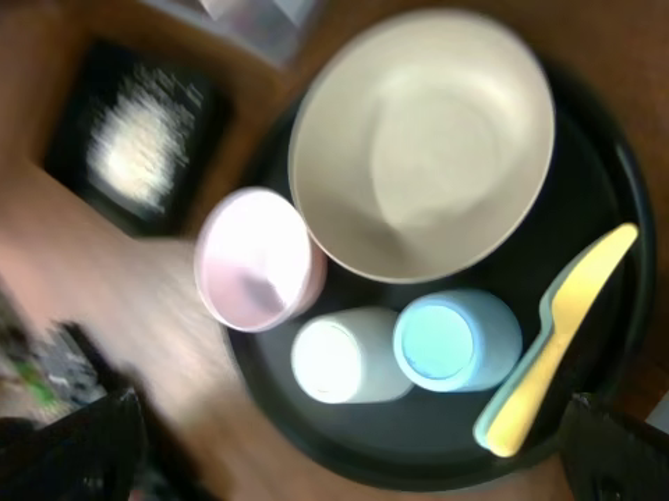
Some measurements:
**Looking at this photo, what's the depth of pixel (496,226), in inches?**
12.6

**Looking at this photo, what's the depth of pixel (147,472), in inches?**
18.1

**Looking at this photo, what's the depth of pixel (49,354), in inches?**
23.1

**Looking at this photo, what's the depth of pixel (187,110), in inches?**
21.0

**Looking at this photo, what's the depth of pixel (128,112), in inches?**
23.1

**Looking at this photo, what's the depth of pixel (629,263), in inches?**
11.4

